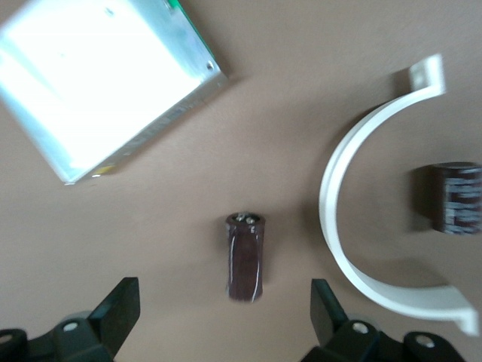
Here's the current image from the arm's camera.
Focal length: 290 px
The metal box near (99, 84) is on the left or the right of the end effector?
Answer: left
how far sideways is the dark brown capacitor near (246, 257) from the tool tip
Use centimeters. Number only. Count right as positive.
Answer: +1.3
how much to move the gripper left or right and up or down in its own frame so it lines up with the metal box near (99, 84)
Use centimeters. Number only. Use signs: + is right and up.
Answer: -8.2, +12.4
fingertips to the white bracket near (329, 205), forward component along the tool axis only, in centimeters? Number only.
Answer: 4.2
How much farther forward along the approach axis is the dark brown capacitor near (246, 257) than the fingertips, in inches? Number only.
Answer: 2.0
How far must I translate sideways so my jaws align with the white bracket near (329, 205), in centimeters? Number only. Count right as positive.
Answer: +7.0
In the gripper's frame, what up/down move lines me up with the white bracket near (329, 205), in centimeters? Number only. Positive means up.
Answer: +4.4
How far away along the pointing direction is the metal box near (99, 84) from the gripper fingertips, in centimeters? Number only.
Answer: 3.1
